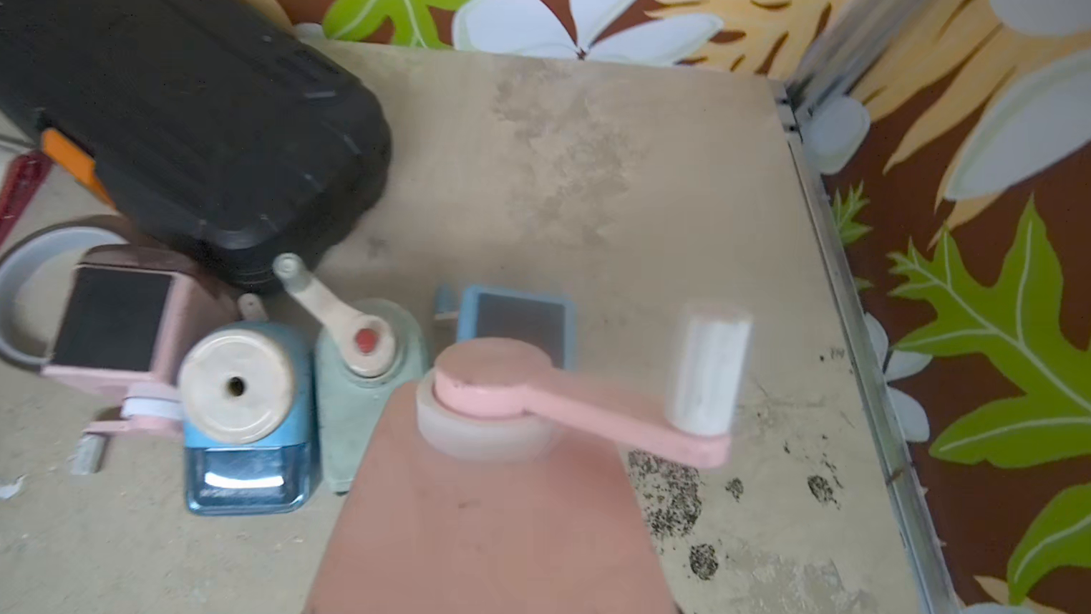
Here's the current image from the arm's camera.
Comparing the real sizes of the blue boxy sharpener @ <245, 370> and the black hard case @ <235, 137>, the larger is the black hard case.
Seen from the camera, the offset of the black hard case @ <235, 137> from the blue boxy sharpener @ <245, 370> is 31 millimeters to the left, 117 millimeters up and 52 millimeters forward.
